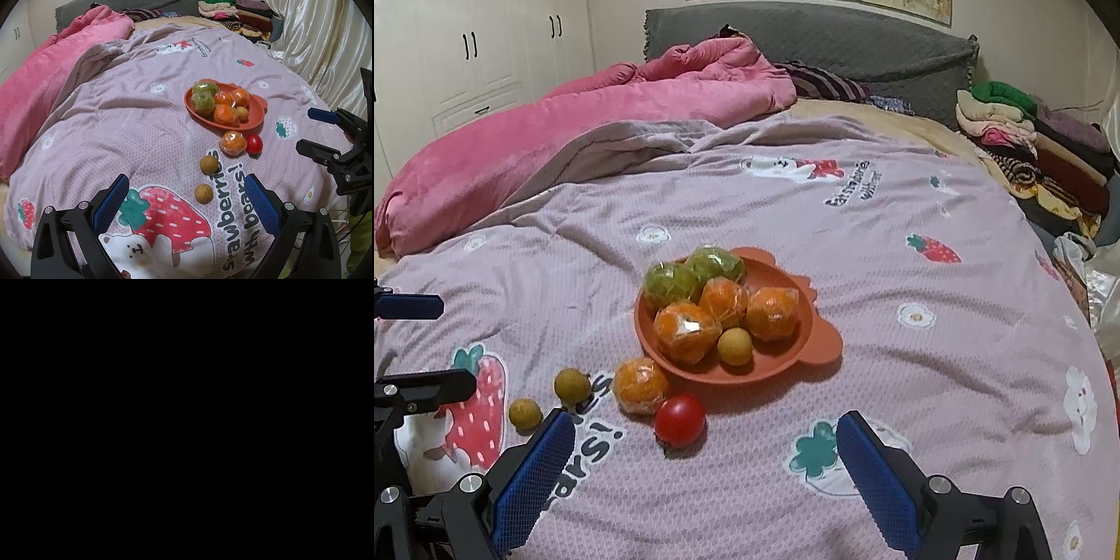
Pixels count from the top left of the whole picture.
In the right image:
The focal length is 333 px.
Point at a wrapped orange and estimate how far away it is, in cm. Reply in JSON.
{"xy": [641, 386], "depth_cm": 20.2}
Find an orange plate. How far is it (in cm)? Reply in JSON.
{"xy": [823, 345], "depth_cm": 21.1}
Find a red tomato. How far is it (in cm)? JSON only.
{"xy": [680, 420], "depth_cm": 18.6}
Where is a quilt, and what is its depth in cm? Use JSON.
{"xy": [926, 400], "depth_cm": 19.1}
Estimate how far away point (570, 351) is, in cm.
24.4
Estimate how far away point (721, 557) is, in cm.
14.0
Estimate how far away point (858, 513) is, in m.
0.15
